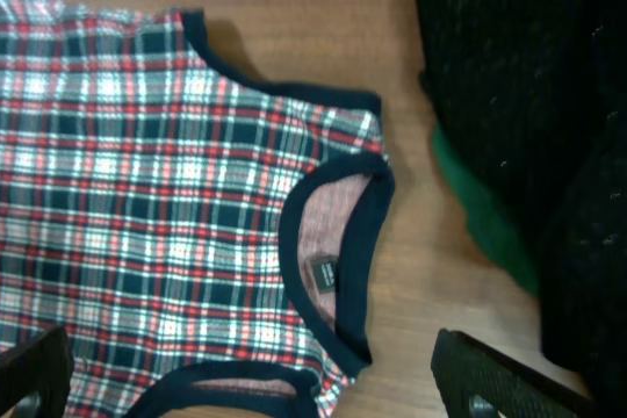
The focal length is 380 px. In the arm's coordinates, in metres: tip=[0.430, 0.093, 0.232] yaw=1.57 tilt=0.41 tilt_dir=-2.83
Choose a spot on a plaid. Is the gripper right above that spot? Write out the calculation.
Plaid: at (106, 207)
Where the gripper would land: (298, 236)
Error right in the picture ≈ -0.183 m
Error up in the picture ≈ 0.023 m
Picture right, in the arm's axes = (cos(yaw), sin(yaw)) = (cos(1.57), sin(1.57)) = (0.001, 1.000)
Picture up, in the arm's axes = (-sin(yaw), cos(yaw)) = (-1.000, 0.001)
Move = error right × picture right + error up × picture up = -0.183 × (0.001, 1.000) + 0.023 × (-1.000, 0.001) = (-0.023, -0.183) m
Target = tip + move = (0.430, 0.093) + (-0.023, -0.183) = (0.407, -0.090) m
Distance to move = √((-0.023)² + (-0.183)²) = 0.184 m
Lined up (within 0.02 m)? 0.184 ≥ 0.02, so no
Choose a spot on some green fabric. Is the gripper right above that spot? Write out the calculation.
Green fabric: at (490, 225)
Where the gripper would land: (298, 236)
Error right in the picture ≈ 0.153 m
Error up in the picture ≈ 0.013 m
Picture right, in the arm's axes = (cos(yaw), sin(yaw)) = (cos(1.57), sin(1.57)) = (0.001, 1.000)
Picture up, in the arm's axes = (-sin(yaw), cos(yaw)) = (-1.000, 0.001)
Move = error right × picture right + error up × picture up = 0.153 × (0.001, 1.000) + 0.013 × (-1.000, 0.001) = (-0.013, 0.153) m
Target = tip + move = (0.430, 0.093) + (-0.013, 0.153) = (0.417, 0.246) m
Distance to move = √((-0.013)² + 0.153²) = 0.154 m
Lined up (within 0.02 m)? 0.154 ≥ 0.02, so no
